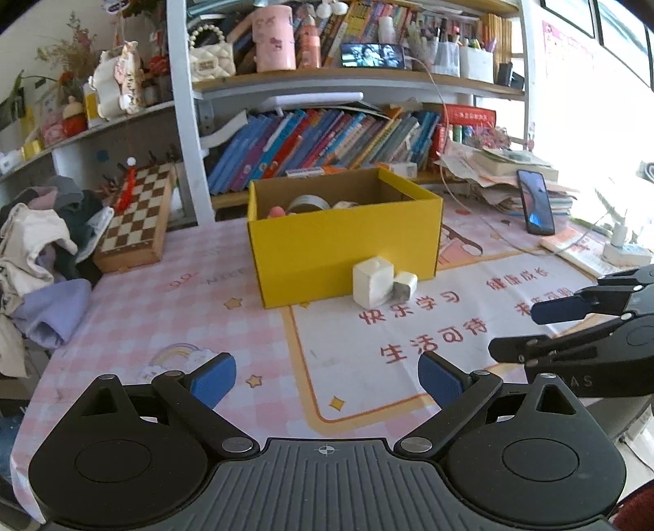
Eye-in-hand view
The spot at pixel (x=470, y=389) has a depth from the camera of 0.081 meters.
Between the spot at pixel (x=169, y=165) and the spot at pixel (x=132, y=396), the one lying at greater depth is the spot at pixel (x=169, y=165).
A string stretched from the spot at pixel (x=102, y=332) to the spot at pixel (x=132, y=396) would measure 0.377 meters.
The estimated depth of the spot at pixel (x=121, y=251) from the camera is 0.475 meters.
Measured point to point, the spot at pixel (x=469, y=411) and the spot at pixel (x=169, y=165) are 0.750 meters apart.
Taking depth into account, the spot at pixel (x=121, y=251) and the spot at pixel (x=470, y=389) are 0.590 meters apart.
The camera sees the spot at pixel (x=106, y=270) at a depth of 0.490 meters.
